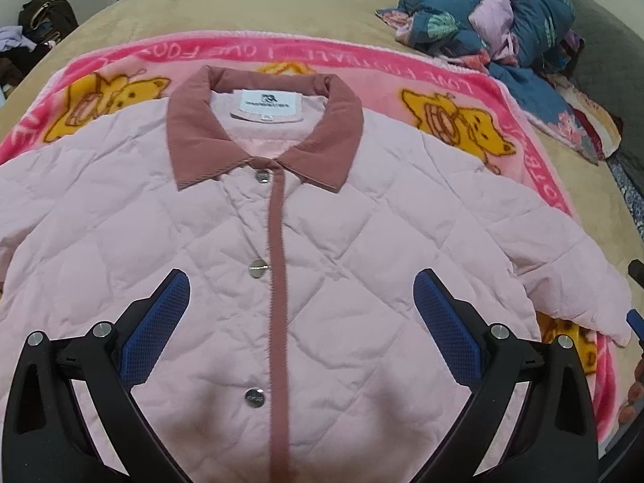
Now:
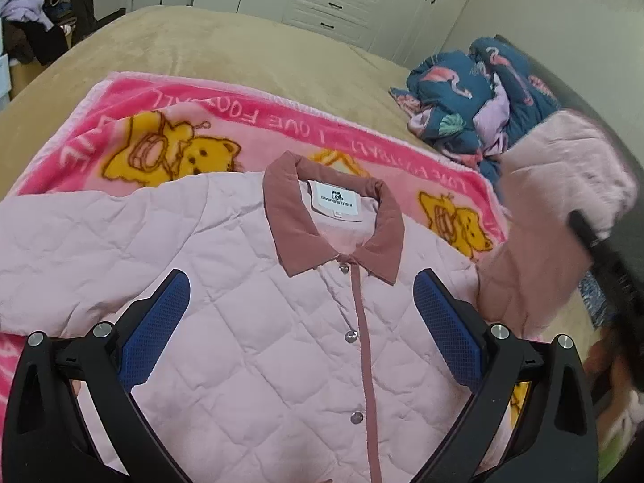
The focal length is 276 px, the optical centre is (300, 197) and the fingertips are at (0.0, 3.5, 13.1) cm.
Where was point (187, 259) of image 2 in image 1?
[80, 187]
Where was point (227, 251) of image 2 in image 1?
[118, 172]
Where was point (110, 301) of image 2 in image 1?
[13, 236]
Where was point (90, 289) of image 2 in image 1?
[5, 229]
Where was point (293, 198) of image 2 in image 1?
[196, 105]
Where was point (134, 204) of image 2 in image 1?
[50, 151]
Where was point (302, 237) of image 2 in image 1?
[203, 144]
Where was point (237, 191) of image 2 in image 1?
[142, 114]
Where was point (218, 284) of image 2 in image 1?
[102, 209]
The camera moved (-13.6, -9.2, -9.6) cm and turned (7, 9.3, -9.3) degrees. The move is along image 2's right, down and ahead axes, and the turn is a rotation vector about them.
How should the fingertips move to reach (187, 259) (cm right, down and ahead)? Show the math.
Match in image 1: (80, 187)
Lens distortion: too large to triangulate
Depth ≈ 27.7 cm
Right of the camera ≈ -12.3 cm
Down from the camera ≈ 6.7 cm
Offset = (right, down, depth) − fingertips = (-12.3, 6.7, 27.7) − (0.0, 3.5, 13.1) = (-12.3, 3.2, 14.6) cm
Would the fingertips close on that exact spot? no
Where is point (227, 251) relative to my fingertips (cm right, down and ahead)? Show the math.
Match in image 1: (118, 172)
Lens distortion: too large to triangulate
Depth ≈ 30.4 cm
Right of the camera ≈ -8.3 cm
Down from the camera ≈ 6.1 cm
Offset = (right, down, depth) − fingertips = (-8.3, 6.1, 30.4) − (0.0, 3.5, 13.1) = (-8.3, 2.6, 17.3) cm
Would the fingertips close on that exact spot? no
